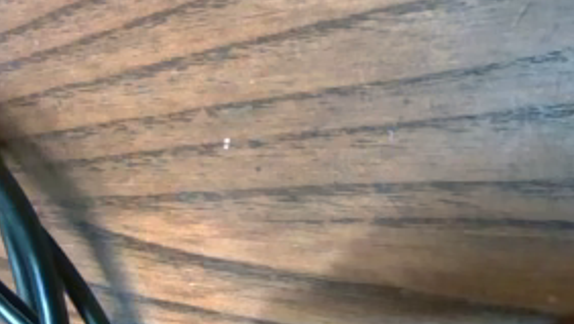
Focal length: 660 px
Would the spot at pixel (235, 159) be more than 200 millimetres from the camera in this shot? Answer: No.
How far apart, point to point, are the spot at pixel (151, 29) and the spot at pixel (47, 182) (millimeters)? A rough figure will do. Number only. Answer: 45
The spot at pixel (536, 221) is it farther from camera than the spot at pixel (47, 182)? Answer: No.
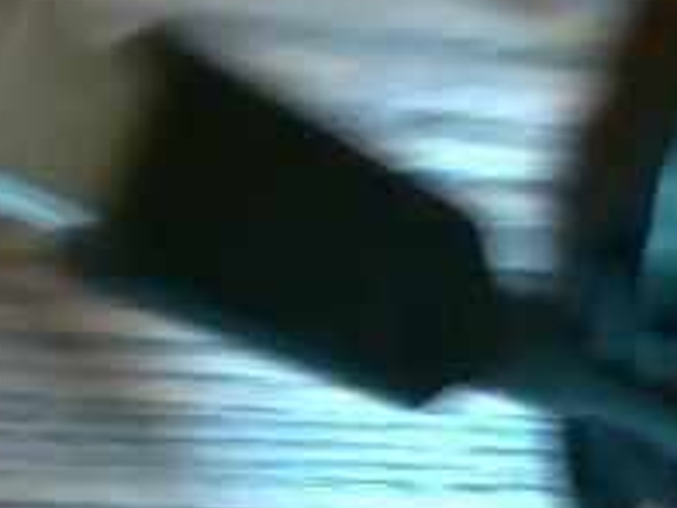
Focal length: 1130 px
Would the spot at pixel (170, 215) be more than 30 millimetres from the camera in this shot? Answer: Yes.
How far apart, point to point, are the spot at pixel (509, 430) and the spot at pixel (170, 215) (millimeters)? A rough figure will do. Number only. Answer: 51
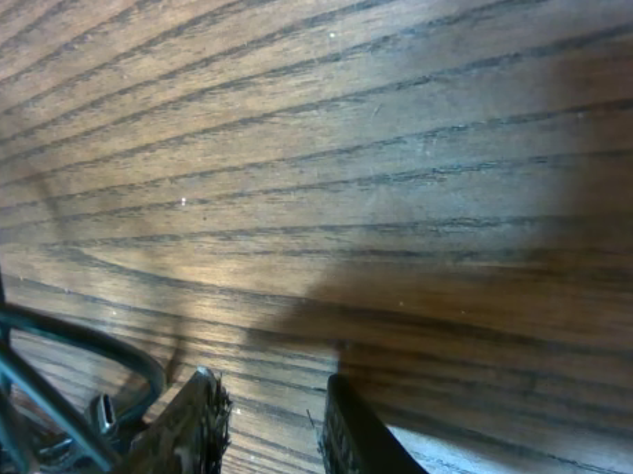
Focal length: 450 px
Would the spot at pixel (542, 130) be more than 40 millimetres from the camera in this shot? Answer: Yes.
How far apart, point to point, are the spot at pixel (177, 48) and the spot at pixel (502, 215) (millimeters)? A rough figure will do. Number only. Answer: 73
